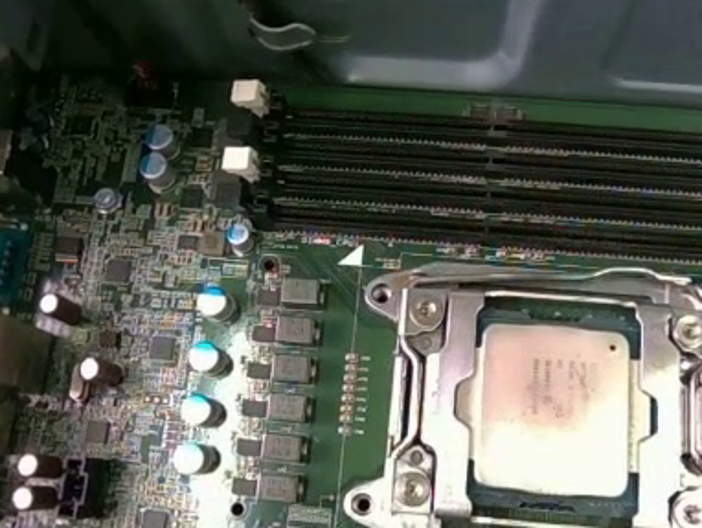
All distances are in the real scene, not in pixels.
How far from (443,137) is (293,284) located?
60 millimetres

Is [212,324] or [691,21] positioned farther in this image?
[212,324]

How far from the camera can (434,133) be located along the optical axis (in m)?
0.208

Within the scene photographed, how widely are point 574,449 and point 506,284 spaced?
4.7 cm

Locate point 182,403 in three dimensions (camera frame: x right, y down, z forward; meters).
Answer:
(-0.043, 0.036, 0.189)

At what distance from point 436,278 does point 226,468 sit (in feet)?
0.246

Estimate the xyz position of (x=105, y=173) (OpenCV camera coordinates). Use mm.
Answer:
(-72, -26, 218)

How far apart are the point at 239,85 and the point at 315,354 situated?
7.6cm

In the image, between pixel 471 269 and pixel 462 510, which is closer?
pixel 462 510

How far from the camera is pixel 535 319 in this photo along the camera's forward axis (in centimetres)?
19.2

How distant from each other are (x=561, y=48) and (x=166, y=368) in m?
0.137

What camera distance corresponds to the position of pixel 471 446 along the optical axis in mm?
180

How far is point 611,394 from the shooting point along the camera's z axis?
0.180 m

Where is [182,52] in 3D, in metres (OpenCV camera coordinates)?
(-0.048, -0.060, 0.214)

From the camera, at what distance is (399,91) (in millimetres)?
217

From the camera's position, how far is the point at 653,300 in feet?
0.624

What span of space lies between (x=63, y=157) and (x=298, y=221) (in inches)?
2.94

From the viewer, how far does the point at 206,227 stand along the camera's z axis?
21.1cm

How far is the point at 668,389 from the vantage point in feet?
0.589

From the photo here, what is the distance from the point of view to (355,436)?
0.624 ft

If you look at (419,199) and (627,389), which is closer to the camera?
(627,389)
